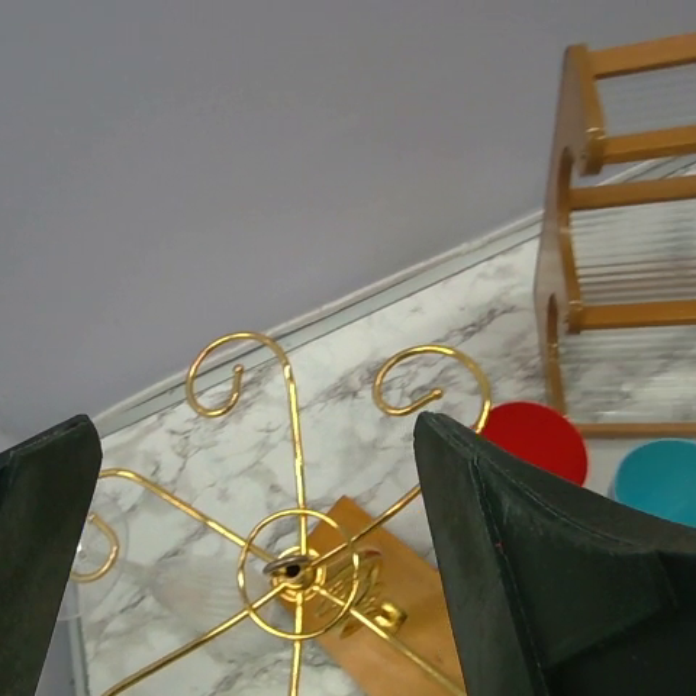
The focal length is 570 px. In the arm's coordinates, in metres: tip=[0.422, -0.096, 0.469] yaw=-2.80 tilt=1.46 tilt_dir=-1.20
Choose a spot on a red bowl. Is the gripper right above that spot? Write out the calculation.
Red bowl: at (525, 428)
Where the gripper would land: (408, 634)
Error right in the image ≈ 0.116 m
Error up in the image ≈ 0.119 m
Image right, in the arm's axes = (cos(yaw), sin(yaw)) = (cos(-2.80), sin(-2.80)) = (-0.942, -0.335)
Image up, in the arm's axes = (-sin(yaw), cos(yaw)) = (0.335, -0.942)
Move = error right * image right + error up * image up = 0.116 * (-0.942, -0.335) + 0.119 * (0.335, -0.942) = (-0.069, -0.151) m
Target = tip + move = (0.422, -0.096) + (-0.069, -0.151) = (0.353, -0.247) m
Distance to move = sqrt((-0.069)^2 + (-0.151)^2) = 0.166 m
Lined up (within 0.02 m)? 0.166 >= 0.02, so no
